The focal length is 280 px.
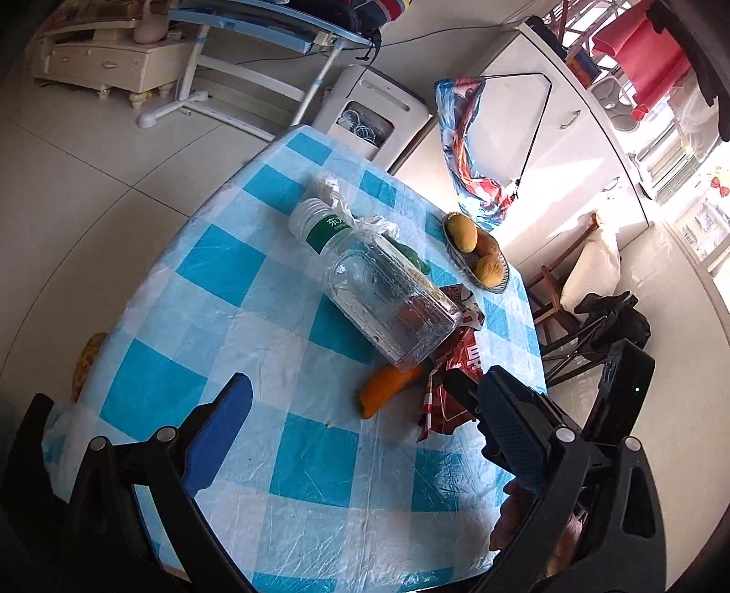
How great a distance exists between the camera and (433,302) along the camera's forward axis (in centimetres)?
18.5

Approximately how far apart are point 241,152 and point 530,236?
4.280ft

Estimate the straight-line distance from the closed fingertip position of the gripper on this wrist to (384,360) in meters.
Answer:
0.10

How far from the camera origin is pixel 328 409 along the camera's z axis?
0.589 feet

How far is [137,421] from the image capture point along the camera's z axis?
106 mm

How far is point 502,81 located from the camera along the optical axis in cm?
66.5

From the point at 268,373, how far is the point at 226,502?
0.09m

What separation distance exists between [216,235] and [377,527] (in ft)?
0.81

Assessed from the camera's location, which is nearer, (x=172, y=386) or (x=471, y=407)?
(x=172, y=386)

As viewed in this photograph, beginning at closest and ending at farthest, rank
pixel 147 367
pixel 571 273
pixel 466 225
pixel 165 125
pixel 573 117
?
pixel 147 367 → pixel 466 225 → pixel 573 117 → pixel 165 125 → pixel 571 273

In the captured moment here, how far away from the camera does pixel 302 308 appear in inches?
8.28

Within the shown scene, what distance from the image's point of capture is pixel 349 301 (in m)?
0.21

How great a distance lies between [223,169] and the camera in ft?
2.67

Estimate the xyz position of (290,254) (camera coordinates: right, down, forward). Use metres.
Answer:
(-0.061, -0.035, 0.230)

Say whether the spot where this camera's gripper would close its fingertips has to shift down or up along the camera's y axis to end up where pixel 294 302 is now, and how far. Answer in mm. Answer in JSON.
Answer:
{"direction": "up", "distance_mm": 30}

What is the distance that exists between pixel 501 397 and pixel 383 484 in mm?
132

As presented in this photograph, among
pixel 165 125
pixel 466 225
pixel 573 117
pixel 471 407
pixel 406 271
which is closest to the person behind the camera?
pixel 471 407

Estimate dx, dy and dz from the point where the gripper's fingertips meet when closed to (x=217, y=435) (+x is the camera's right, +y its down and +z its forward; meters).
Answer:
(-0.047, 0.011, -0.056)

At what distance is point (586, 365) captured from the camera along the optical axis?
95.9 centimetres

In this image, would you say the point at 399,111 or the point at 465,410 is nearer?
the point at 465,410

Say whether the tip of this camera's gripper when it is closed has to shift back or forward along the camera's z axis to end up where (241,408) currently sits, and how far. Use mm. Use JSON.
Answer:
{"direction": "back", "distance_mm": 35}

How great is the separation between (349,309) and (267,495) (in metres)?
0.14

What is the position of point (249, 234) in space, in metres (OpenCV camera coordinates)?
(-0.095, -0.051, 0.216)

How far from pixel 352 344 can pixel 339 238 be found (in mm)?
82

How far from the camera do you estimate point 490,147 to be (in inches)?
34.02

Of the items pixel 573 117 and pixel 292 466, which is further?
pixel 573 117

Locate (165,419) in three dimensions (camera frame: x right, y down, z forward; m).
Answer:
(-0.111, 0.069, 0.118)
